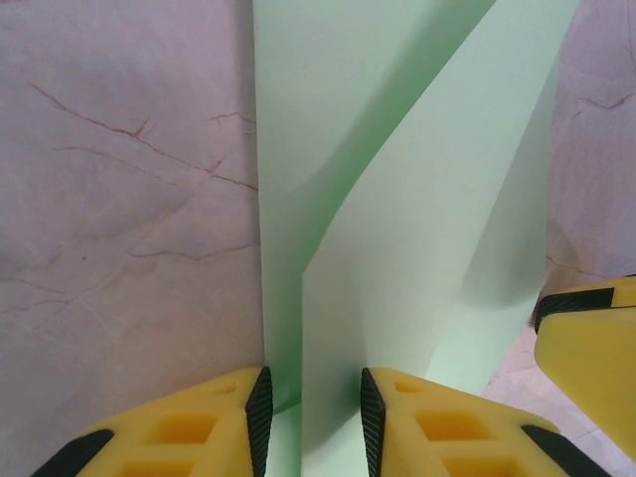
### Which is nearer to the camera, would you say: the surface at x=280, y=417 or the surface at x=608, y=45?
the surface at x=280, y=417

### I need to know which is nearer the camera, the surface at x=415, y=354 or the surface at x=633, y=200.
the surface at x=415, y=354

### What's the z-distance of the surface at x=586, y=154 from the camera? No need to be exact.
13 cm

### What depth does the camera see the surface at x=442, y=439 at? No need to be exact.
7 cm

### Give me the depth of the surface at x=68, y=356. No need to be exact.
7 cm

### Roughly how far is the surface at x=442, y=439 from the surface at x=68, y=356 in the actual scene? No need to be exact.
7 cm

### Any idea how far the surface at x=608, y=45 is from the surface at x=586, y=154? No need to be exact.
3 cm

